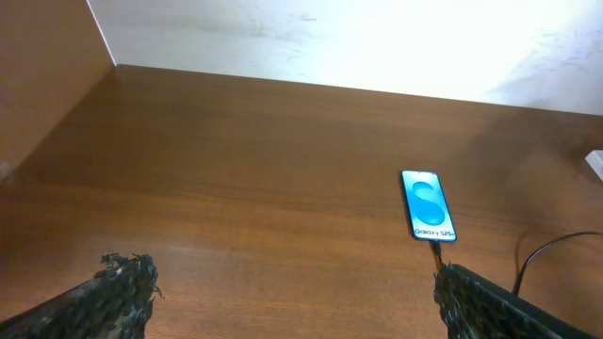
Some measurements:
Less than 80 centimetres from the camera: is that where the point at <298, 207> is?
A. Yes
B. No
A. Yes
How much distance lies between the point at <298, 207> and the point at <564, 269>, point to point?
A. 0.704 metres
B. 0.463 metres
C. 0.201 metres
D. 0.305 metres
B. 0.463 metres
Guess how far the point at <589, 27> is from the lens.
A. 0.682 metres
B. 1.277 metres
A. 0.682 metres
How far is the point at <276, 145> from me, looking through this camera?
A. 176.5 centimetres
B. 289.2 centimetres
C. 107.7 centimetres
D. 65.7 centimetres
D. 65.7 centimetres
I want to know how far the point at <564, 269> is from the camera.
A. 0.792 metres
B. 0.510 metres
B. 0.510 metres
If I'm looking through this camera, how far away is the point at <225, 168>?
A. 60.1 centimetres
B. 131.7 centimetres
A. 60.1 centimetres
